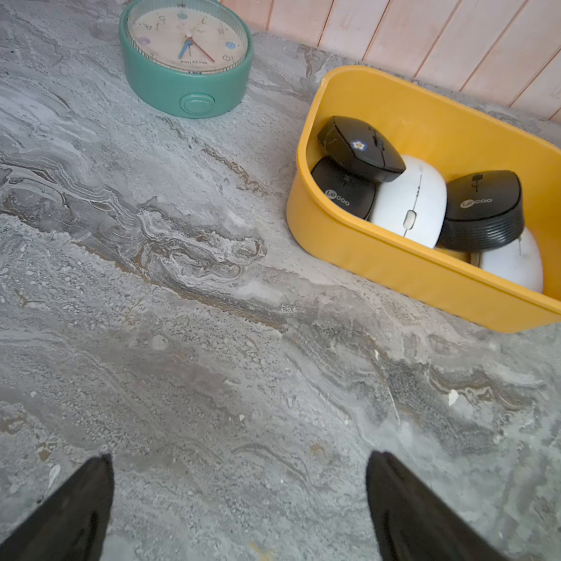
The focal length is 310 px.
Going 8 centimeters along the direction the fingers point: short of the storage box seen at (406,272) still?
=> Yes
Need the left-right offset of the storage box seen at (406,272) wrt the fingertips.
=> Right by 12.0 centimeters
